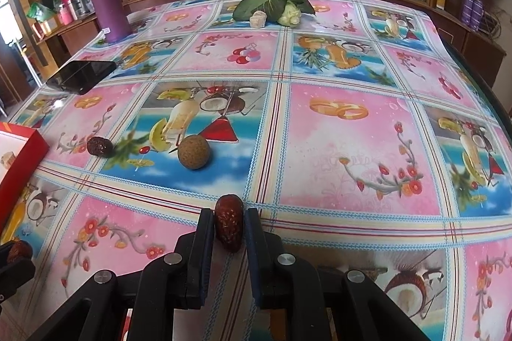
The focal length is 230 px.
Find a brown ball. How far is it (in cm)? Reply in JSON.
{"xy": [194, 152], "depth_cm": 14.6}
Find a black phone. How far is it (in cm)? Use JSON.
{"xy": [78, 76], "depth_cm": 29.5}
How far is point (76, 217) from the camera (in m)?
0.14
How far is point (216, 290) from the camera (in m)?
0.10
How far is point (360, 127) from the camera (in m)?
0.16
